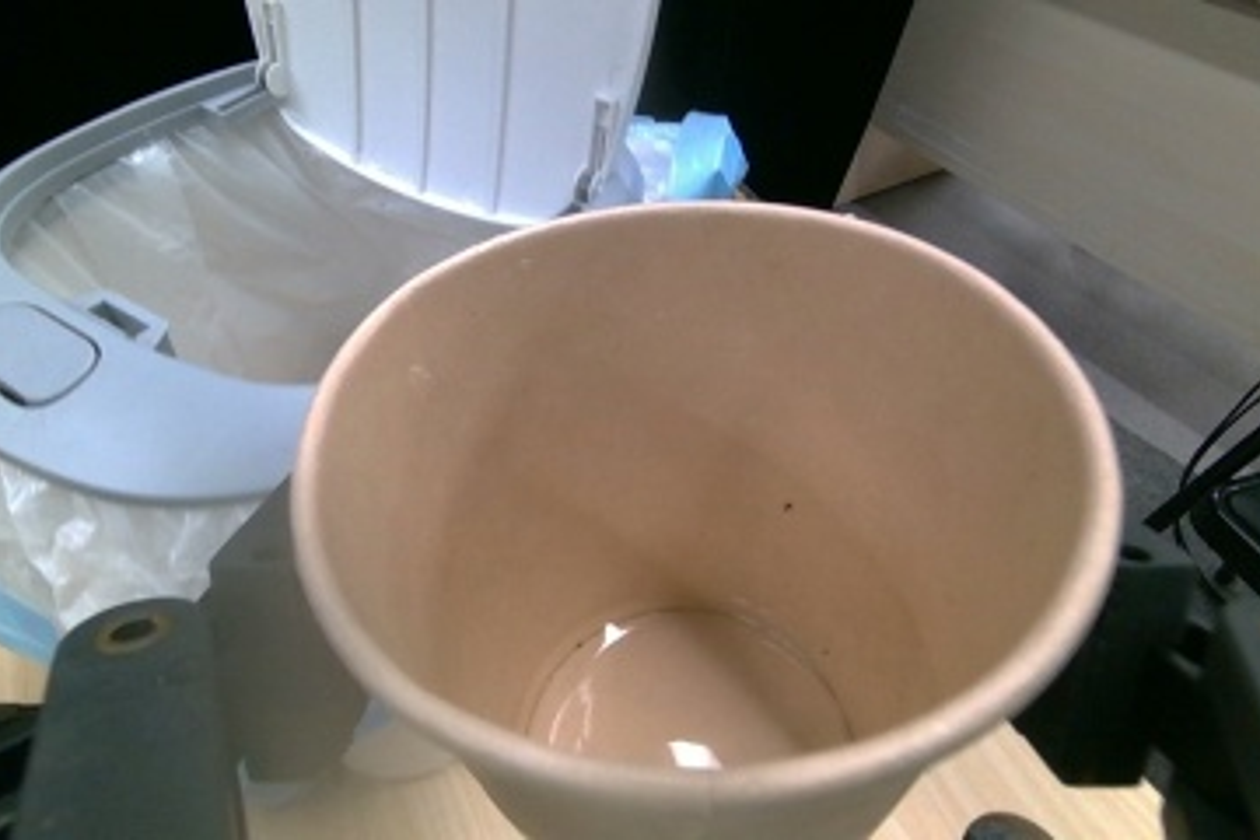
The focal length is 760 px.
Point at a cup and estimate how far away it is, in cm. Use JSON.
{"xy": [708, 484], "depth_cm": 12.8}
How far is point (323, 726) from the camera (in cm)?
7.4
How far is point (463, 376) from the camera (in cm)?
9.3
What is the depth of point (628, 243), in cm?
9.6
